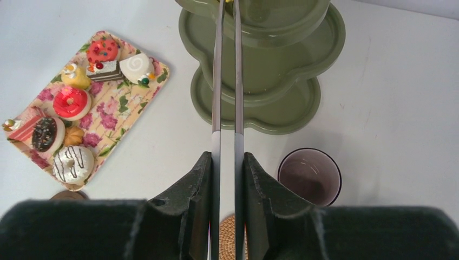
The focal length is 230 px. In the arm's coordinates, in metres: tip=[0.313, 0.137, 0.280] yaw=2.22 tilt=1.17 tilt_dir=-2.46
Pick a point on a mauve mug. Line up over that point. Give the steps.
Mauve mug: pixel (308, 173)
Spot straight below the gripper: (241, 182)
Gap right in the picture ≈ 0.115 m
Gap up in the picture ≈ 0.014 m
Picture right, in the arm's axes = (cos(yaw), sin(yaw)) = (cos(2.22), sin(2.22)) = (-0.605, 0.797)
Picture up, in the arm's axes = (-sin(yaw), cos(yaw)) = (-0.797, -0.605)
Move = gap right × picture right + gap up × picture up = 0.115 × (-0.605, 0.797) + 0.014 × (-0.797, -0.605) = (-0.081, 0.083) m
New position = tip + move = (0.313, 0.137) + (-0.081, 0.083) = (0.232, 0.220) m
Length of the move = √((-0.081)² + 0.083²) = 0.116 m
Lined up already (within 0.02 m)? 0.116 ≥ 0.02, so no
